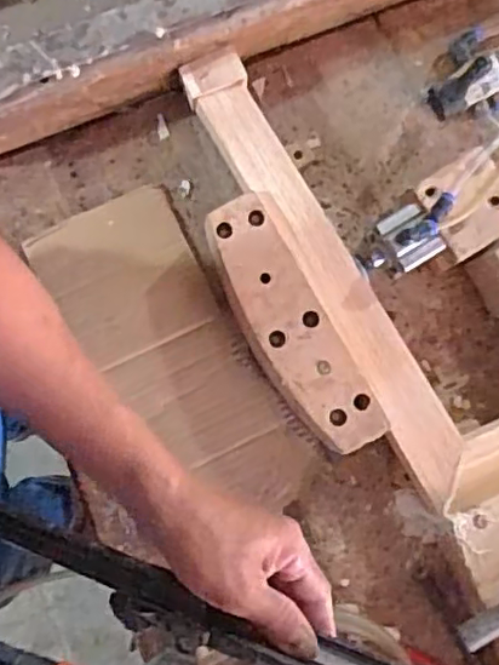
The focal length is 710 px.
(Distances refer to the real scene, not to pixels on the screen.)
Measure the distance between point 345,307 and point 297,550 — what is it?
0.26m

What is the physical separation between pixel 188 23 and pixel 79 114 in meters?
0.13

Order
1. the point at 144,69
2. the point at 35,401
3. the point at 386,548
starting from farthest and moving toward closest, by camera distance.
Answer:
the point at 386,548 → the point at 144,69 → the point at 35,401

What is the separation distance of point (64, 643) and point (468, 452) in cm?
103.4

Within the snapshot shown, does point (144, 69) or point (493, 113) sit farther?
point (493, 113)

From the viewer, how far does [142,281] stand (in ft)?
2.25

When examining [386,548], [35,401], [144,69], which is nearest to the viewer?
[35,401]

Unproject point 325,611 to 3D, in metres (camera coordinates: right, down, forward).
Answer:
(0.049, 0.184, 0.482)

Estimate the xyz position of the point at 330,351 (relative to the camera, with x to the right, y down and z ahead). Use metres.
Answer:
(0.072, 0.017, 0.649)

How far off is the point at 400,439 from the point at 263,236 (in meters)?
0.22

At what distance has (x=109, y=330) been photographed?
68.3cm

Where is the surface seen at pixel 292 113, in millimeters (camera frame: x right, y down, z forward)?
(43, -223, 721)

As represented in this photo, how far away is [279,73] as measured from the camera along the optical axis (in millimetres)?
724

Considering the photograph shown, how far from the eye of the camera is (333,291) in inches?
25.98

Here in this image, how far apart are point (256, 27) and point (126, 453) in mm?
430

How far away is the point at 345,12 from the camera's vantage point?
0.69m

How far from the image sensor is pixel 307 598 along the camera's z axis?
47.8 cm

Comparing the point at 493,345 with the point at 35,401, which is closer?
the point at 35,401

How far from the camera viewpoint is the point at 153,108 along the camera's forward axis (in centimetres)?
70.9

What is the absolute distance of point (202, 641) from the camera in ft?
1.48

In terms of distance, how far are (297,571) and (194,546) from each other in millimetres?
78

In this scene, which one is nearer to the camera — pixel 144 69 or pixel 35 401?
pixel 35 401

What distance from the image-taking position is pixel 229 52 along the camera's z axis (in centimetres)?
66.1
